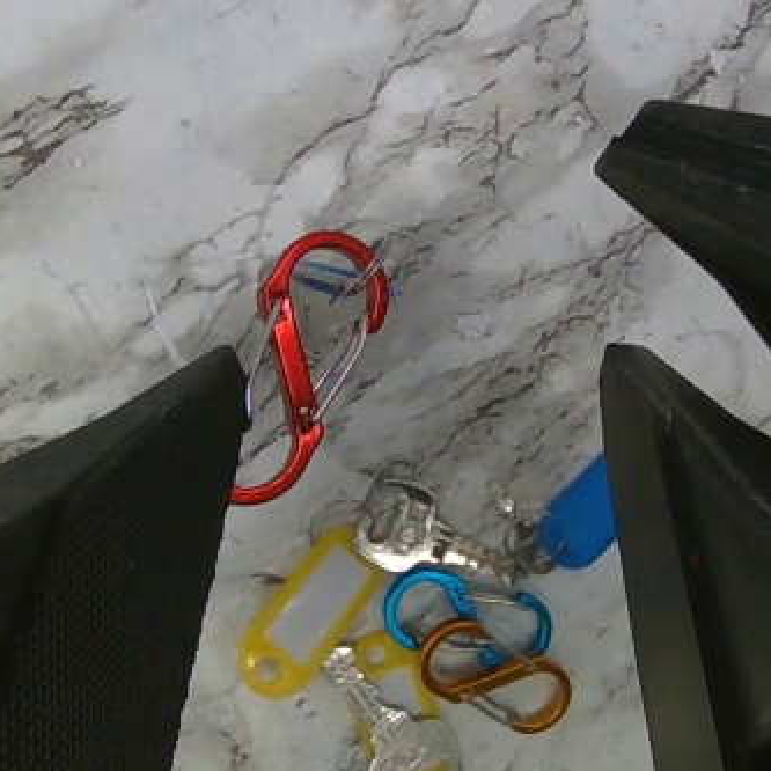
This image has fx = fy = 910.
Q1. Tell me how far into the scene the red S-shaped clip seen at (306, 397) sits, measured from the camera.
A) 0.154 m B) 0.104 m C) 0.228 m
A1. A

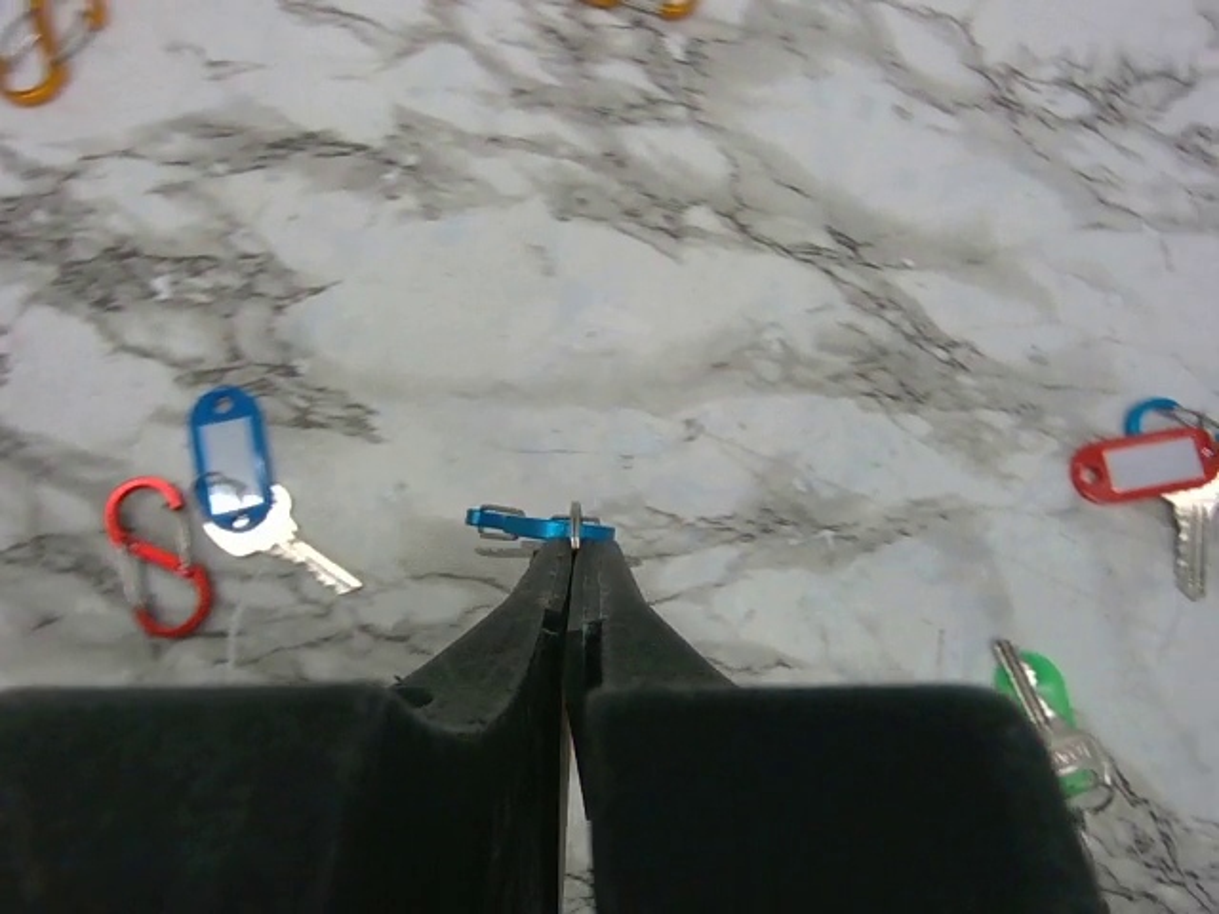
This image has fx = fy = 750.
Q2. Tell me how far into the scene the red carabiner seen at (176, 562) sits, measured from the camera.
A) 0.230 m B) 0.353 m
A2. A

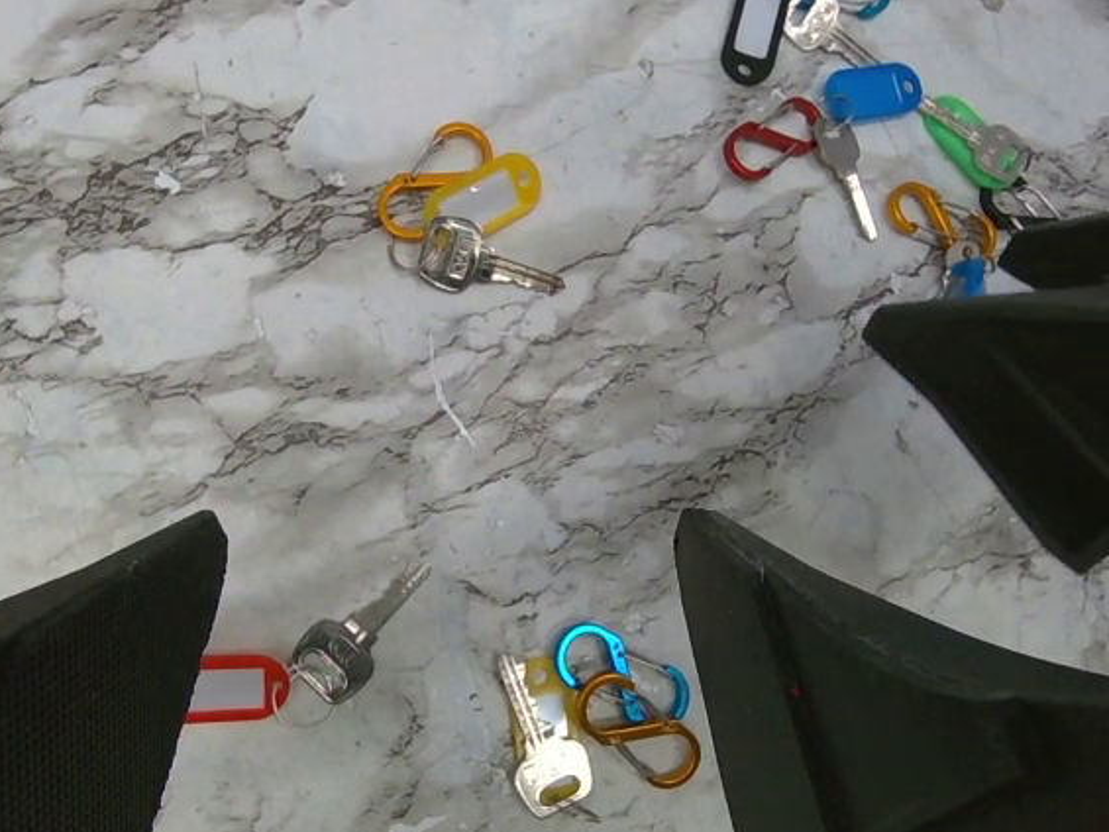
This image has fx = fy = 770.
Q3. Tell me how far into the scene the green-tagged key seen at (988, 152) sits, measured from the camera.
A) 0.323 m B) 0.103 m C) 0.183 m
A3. A

